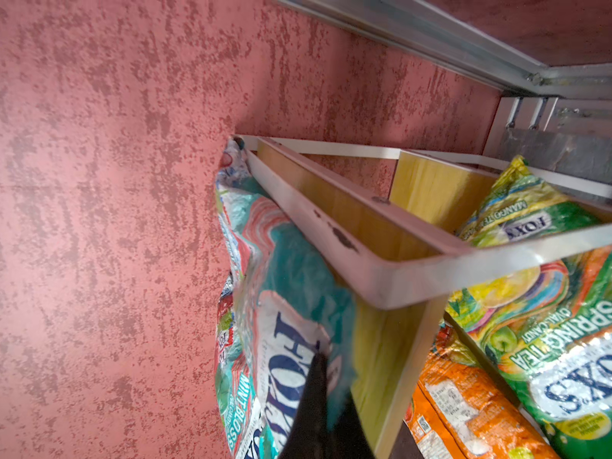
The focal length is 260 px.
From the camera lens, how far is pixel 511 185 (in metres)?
0.176

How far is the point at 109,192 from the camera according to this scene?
21.5 cm

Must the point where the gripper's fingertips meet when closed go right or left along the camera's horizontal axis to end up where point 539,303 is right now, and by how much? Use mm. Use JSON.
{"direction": "right", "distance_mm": 150}

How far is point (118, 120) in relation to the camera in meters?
0.201

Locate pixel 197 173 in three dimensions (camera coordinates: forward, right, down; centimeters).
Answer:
(23.5, -9.5, -4.7)

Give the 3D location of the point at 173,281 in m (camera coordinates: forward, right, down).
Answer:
(0.261, -0.127, 0.047)

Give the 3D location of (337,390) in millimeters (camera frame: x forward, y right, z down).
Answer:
(74, 9, 42)

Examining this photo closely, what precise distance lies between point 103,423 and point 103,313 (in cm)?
12.5

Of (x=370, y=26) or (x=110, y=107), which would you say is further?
(x=370, y=26)

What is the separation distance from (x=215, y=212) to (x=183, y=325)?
12.0 centimetres

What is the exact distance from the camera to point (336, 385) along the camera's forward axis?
7.5 centimetres

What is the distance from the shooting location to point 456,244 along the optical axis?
77 millimetres

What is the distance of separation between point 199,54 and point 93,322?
23.4 cm

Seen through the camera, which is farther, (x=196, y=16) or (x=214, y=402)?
(x=214, y=402)

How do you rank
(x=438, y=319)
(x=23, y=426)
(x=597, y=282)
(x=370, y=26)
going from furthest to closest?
(x=23, y=426)
(x=370, y=26)
(x=597, y=282)
(x=438, y=319)

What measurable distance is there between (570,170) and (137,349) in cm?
50.7

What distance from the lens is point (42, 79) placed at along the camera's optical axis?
0.585 ft

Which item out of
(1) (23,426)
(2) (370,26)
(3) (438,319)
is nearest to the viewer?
(3) (438,319)

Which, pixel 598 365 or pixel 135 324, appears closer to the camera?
pixel 598 365

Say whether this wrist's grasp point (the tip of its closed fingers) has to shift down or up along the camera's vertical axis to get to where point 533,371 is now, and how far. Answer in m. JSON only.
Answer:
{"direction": "down", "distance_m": 0.045}

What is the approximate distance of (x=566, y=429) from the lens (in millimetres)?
169

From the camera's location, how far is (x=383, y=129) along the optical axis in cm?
29.6

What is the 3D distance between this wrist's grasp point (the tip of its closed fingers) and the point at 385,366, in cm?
2.5

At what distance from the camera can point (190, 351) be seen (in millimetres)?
297

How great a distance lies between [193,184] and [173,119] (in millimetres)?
52

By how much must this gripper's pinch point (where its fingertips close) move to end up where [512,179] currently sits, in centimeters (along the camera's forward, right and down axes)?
(8.1, 14.5, -8.2)

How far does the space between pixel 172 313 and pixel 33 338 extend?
0.099 metres
